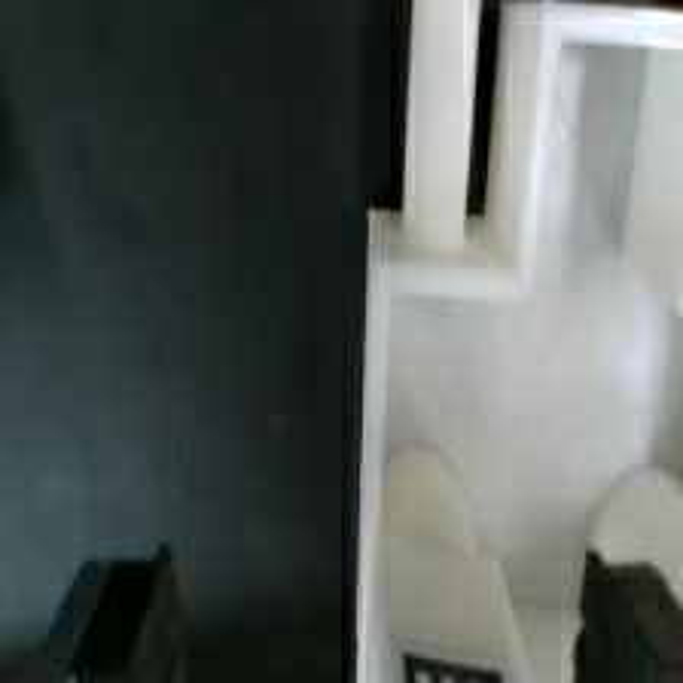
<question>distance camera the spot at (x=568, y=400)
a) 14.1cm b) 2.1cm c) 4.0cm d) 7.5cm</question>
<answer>a</answer>
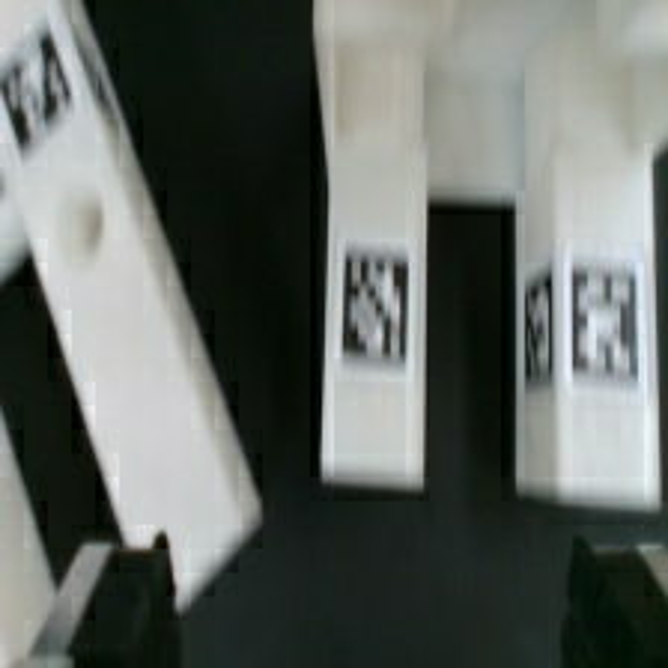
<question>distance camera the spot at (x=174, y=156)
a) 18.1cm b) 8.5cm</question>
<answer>a</answer>
